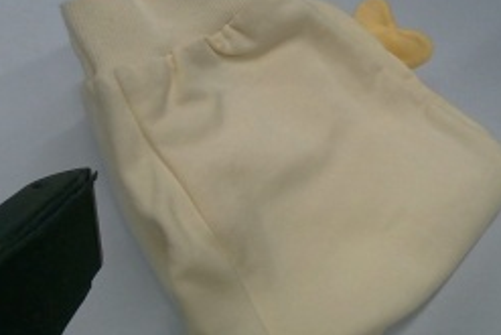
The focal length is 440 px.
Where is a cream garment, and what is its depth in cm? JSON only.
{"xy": [313, 183], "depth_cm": 18.7}
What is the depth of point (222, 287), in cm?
15.0
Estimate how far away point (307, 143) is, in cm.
19.4
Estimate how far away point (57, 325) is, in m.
0.075
